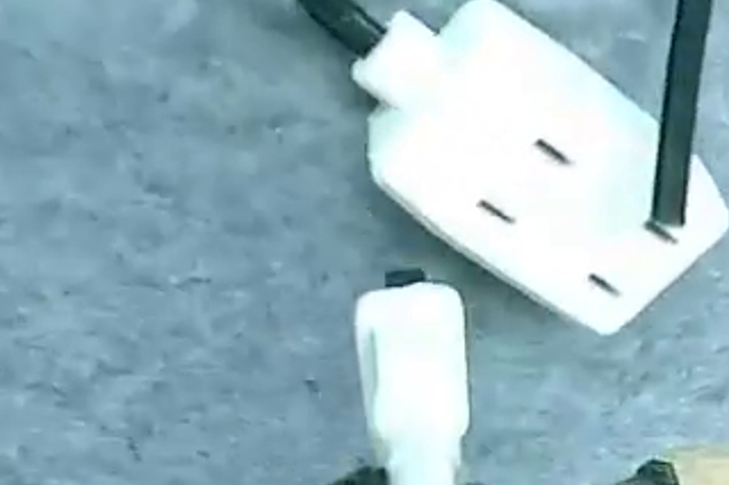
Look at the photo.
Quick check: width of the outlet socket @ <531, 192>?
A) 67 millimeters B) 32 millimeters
B
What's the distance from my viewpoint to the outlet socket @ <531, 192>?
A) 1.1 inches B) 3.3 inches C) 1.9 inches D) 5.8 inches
D
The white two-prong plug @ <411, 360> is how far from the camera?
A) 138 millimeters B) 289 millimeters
A
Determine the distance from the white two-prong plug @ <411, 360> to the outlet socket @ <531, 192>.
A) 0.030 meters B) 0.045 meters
A
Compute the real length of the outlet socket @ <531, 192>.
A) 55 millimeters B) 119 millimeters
A
